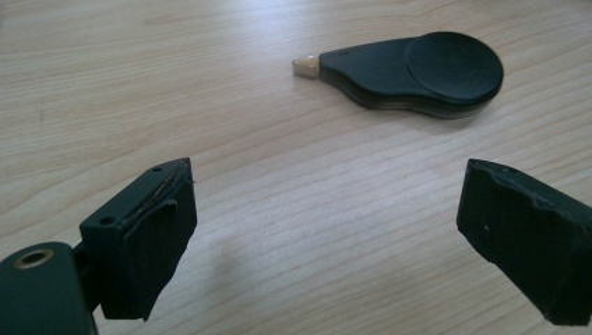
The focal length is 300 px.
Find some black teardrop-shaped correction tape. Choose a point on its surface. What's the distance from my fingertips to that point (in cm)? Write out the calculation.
Where the fingertips would meet: at (321, 187), depth ≈ 11.4 cm
Black teardrop-shaped correction tape: at (432, 73), depth ≈ 14.6 cm
Ahead = object depth - fingertip depth = 14.6 - 11.4 = 3.2 cm
Right of the fingertips ≈ 5.6 cm
Down from the fingertips ≈ -5.3 cm
Distance = √(ahead² + right² + down²) = √(3.2² + 5.6² + (-5.3)²) = 8.3 cm
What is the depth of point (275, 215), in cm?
12.9
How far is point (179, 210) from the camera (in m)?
0.084
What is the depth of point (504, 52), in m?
0.178
